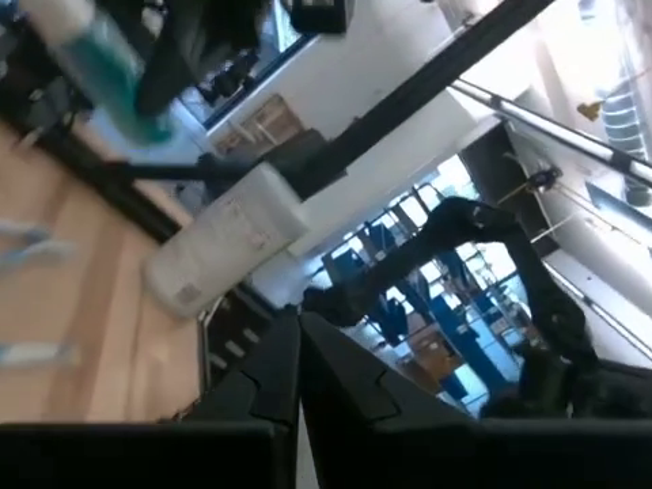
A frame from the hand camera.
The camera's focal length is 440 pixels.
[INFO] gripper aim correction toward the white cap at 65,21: left 8.4 cm and up 8.0 cm
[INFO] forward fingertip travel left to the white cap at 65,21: 8.7 cm
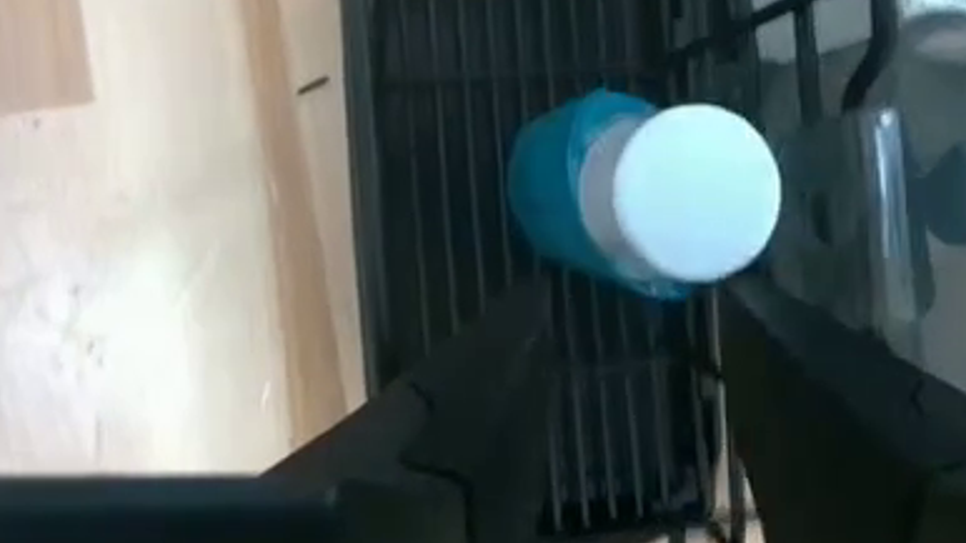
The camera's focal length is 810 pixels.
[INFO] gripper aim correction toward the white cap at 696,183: right 0.5 cm and up 1.9 cm
